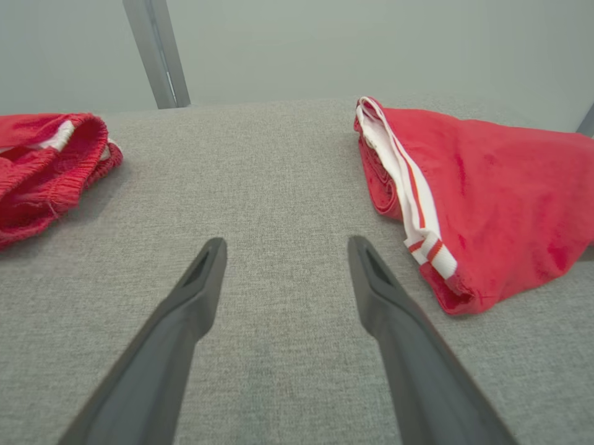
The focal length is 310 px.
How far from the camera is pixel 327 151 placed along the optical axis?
266mm

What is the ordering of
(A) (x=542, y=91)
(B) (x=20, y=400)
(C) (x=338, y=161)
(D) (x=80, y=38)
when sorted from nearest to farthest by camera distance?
(B) (x=20, y=400) → (C) (x=338, y=161) → (D) (x=80, y=38) → (A) (x=542, y=91)

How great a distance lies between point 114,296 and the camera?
0.530ft

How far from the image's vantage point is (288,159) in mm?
256

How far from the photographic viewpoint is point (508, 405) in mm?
134

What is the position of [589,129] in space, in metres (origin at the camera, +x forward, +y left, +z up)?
(0.761, -0.721, 0.230)

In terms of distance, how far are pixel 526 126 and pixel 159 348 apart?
406 mm

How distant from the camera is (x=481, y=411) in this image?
5.7cm

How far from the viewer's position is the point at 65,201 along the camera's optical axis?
17.8 centimetres

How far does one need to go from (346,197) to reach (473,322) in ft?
0.354

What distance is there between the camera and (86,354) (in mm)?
141

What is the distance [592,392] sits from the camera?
0.453ft

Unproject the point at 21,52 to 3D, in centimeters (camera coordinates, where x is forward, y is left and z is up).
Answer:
(50.5, 50.7, 31.5)

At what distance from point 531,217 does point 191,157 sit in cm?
24.4

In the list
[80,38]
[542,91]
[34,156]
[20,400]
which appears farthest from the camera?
[542,91]

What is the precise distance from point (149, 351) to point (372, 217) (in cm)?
16.8

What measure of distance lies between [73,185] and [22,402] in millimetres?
122

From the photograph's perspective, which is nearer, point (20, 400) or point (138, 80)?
point (20, 400)

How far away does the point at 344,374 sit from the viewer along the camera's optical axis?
14.0 centimetres

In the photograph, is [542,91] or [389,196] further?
[542,91]

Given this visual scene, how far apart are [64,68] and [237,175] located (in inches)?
22.04

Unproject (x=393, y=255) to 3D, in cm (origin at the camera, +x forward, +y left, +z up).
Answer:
(18.6, -5.8, -2.0)

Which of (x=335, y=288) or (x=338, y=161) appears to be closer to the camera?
(x=335, y=288)
